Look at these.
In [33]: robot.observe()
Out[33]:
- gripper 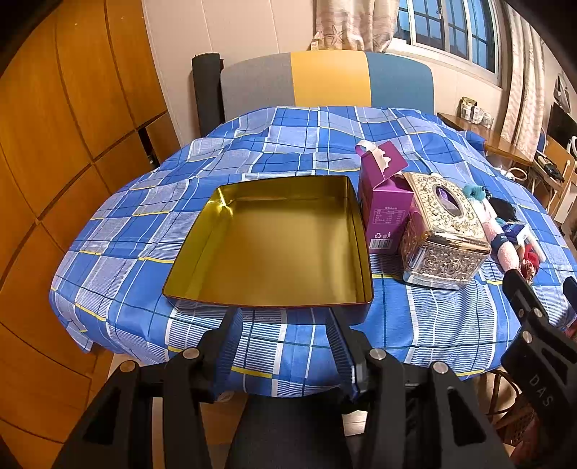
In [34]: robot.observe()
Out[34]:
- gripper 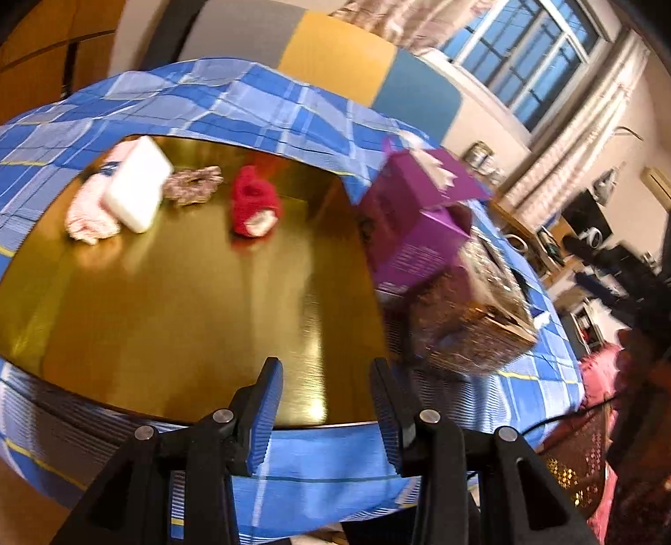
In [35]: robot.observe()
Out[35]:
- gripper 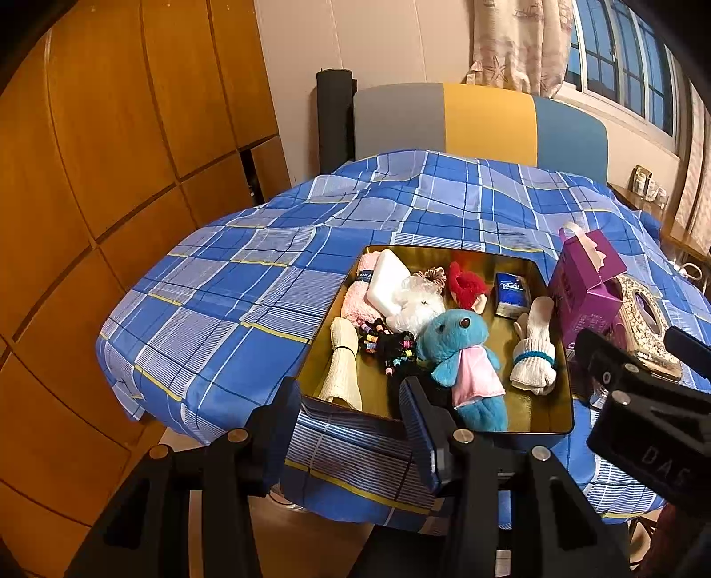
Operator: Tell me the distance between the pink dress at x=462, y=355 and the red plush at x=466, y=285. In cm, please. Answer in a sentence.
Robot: Taking depth into account, the pink dress at x=462, y=355 and the red plush at x=466, y=285 are 13.0 centimetres apart.
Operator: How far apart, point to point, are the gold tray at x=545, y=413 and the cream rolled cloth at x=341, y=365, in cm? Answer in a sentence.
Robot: From the gold tray at x=545, y=413 to the cream rolled cloth at x=341, y=365 it is 23.4 centimetres.
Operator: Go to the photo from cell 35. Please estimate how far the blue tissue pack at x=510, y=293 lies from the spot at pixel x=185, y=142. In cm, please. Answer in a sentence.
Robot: Measured point to point, the blue tissue pack at x=510, y=293 and the spot at pixel x=185, y=142 are 108.5 centimetres apart.
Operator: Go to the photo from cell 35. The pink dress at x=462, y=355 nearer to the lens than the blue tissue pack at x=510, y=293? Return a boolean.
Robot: true
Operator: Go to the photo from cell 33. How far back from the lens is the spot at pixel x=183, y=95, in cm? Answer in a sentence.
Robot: The distance from the camera to the spot at pixel x=183, y=95 is 109.7 centimetres.
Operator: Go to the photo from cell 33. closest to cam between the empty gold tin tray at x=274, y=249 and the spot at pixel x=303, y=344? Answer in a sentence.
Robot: Of the empty gold tin tray at x=274, y=249 and the spot at pixel x=303, y=344, the camera is closer to the spot at pixel x=303, y=344.
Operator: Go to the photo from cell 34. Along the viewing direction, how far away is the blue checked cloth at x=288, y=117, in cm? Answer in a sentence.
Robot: The z-distance from the camera to the blue checked cloth at x=288, y=117 is 55.3 centimetres.
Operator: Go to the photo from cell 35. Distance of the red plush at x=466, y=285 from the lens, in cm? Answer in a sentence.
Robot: The camera depth at the red plush at x=466, y=285 is 34.7 centimetres.
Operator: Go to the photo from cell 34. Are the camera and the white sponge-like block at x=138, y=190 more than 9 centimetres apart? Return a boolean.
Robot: true
